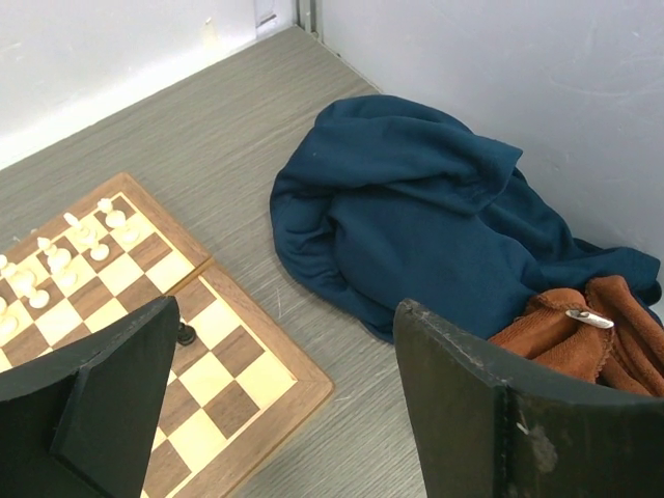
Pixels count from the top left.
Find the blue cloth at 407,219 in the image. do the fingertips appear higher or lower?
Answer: The fingertips are lower in the image.
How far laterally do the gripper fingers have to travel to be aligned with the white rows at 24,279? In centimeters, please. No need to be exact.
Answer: 23 cm to the left, approximately.
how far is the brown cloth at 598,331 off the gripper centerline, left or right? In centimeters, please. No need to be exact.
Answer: About 20 cm to the right, I think.
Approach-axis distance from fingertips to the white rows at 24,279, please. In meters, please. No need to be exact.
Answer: Around 0.15 m to go.
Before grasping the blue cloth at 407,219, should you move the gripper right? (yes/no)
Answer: yes
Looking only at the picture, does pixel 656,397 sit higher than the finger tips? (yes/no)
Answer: No.
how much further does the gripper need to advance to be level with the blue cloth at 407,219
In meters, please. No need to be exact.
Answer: Close to 0.15 m.
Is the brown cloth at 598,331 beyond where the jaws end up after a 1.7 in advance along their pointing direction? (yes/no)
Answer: yes
